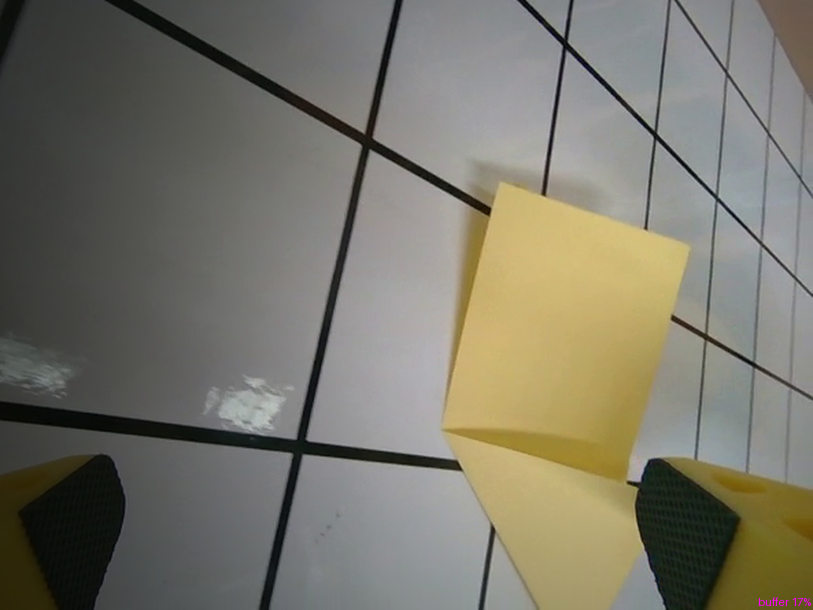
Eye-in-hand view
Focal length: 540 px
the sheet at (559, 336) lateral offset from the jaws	7 cm to the right
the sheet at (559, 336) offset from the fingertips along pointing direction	12 cm
